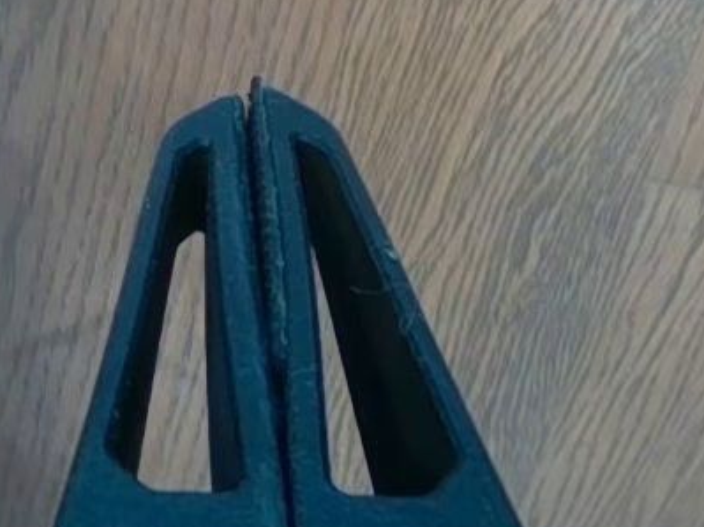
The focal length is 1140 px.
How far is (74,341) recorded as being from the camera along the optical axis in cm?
46.8

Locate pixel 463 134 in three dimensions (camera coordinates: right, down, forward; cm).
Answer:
(3.9, -4.8, 43.4)

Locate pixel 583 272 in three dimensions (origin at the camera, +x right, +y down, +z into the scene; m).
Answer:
(0.087, 0.003, 0.466)

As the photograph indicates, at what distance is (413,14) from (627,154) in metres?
0.097

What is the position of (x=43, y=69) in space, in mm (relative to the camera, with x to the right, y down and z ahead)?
(-114, -71, 408)

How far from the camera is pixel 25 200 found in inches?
17.05

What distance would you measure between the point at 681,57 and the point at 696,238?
74 millimetres

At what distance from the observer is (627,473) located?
514mm

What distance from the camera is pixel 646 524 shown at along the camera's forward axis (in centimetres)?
52.8

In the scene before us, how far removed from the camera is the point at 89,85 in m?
0.413

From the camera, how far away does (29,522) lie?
1.674ft

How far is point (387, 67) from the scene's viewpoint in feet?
1.374

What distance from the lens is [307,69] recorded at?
41.8 centimetres

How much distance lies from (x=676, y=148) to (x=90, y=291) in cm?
23.0

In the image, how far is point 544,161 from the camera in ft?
1.449
